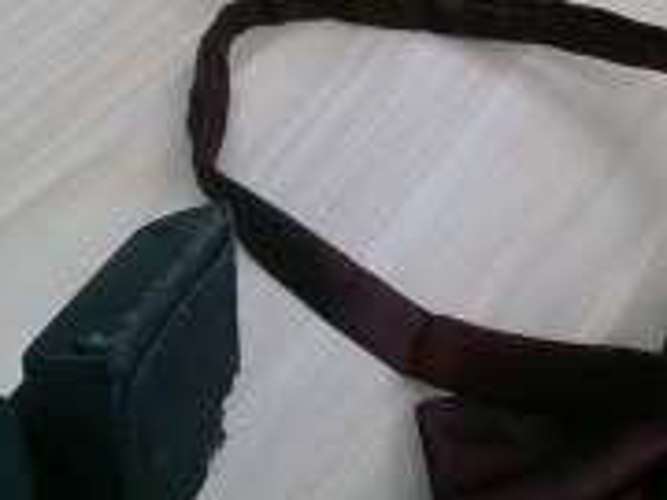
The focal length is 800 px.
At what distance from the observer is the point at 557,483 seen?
0.148m

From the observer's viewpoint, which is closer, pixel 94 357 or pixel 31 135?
pixel 94 357

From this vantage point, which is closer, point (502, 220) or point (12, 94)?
point (502, 220)

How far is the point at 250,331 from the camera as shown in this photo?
6.97 inches

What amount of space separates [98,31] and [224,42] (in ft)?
0.119

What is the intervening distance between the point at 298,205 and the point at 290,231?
0.015 meters

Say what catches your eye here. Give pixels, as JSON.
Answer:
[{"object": "dark maroon bow tie", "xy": [561, 483]}]

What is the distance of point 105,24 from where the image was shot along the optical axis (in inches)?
8.75

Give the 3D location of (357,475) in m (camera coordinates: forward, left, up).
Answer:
(0.161, -0.005, -0.044)

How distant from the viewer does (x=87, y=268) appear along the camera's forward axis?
0.611 ft

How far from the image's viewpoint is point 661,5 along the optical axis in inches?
8.61

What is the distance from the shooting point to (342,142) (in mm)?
200

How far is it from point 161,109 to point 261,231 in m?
0.049

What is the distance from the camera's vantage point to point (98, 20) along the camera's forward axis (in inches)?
8.77

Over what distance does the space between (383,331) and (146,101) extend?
3.46 inches

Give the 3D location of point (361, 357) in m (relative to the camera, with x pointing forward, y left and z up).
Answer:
(0.173, -0.006, -0.023)

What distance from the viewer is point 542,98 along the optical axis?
20.5 centimetres

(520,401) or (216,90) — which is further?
(216,90)
